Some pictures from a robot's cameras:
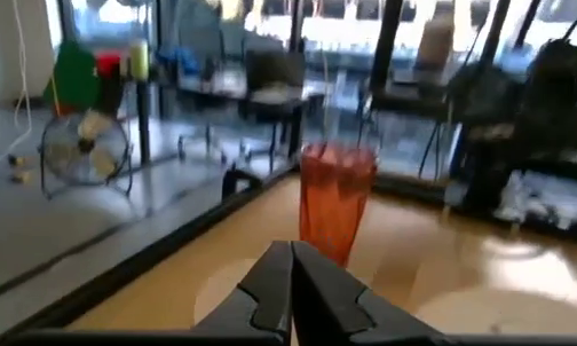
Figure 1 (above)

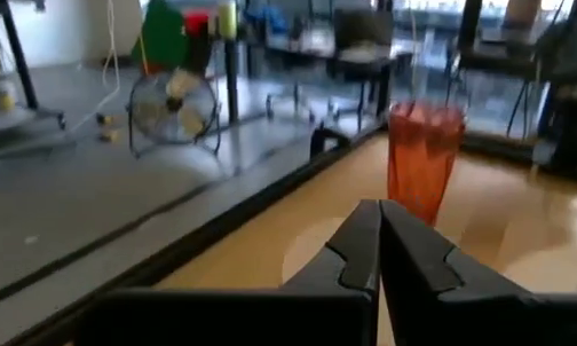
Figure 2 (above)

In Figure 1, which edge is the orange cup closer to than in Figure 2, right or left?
Left
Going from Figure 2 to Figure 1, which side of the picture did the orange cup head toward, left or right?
Left
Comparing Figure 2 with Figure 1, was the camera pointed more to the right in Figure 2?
No
